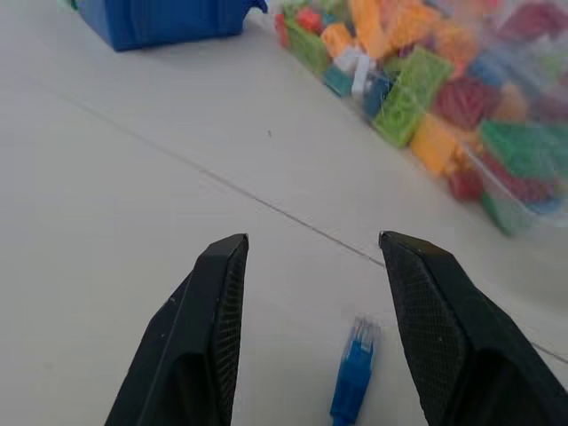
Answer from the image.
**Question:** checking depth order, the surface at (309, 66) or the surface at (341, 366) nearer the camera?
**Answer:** The surface at (341, 366)

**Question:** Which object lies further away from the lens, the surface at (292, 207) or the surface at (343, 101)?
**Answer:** The surface at (343, 101)

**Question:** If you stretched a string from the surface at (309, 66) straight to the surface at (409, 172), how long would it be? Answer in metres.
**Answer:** 0.154 m

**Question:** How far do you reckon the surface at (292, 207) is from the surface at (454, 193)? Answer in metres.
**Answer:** 0.117 m

